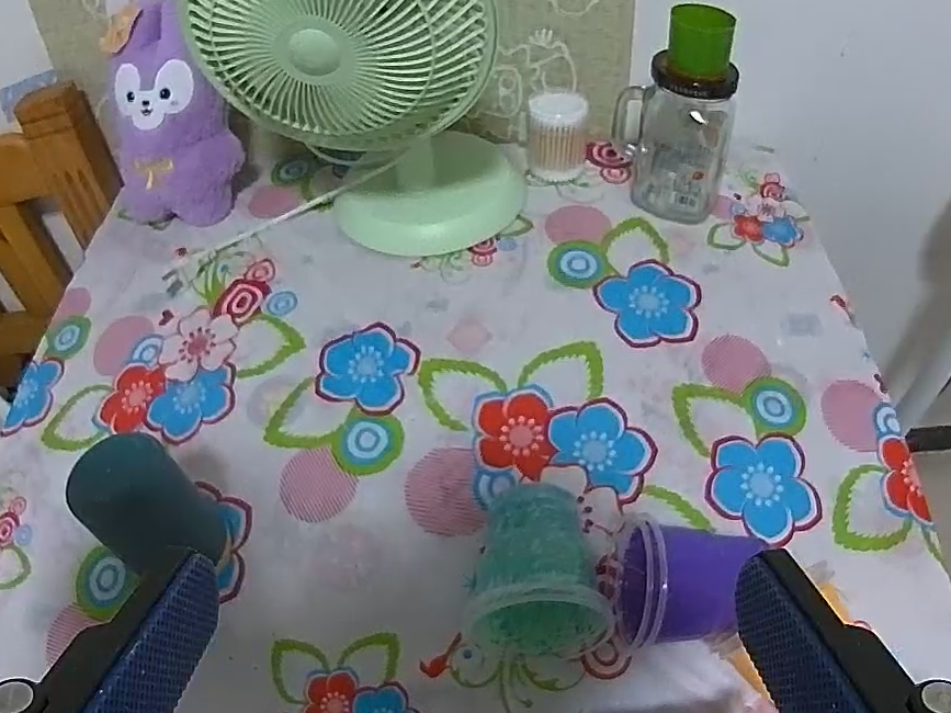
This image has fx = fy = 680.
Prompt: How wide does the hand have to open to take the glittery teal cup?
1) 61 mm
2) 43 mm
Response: 1)

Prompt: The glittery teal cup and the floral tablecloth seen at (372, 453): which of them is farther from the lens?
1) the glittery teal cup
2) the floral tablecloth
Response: 2)

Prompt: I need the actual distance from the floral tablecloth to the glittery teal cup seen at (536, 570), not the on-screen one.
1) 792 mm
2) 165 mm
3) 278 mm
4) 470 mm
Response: 2)

